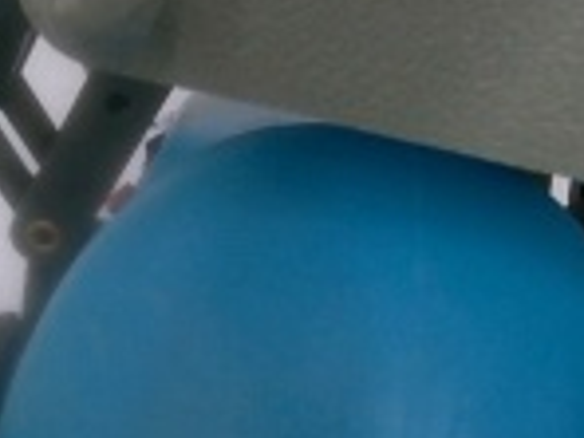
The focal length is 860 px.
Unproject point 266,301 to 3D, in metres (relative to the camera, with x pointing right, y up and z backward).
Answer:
(-0.002, -0.007, -0.073)

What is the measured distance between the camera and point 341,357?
0.071m

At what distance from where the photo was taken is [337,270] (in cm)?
7.4

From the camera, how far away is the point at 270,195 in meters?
0.079

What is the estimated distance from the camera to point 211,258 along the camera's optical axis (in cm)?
7.6

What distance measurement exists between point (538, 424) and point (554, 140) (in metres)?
0.024

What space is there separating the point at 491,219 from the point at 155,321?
0.032 meters

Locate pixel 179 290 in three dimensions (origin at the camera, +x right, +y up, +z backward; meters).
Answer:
(-0.010, -0.006, -0.075)

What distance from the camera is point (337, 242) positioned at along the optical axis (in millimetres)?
76

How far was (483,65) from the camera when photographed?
0.067 metres

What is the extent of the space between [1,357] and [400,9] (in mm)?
62

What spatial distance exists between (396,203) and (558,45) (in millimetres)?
19

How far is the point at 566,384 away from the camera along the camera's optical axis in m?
0.077

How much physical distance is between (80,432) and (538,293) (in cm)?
4.2

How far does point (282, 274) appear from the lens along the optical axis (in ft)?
0.243

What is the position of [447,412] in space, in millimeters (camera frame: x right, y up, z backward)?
(12, -16, -71)

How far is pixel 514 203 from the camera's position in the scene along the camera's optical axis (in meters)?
0.085

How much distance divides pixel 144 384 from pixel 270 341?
1.1cm
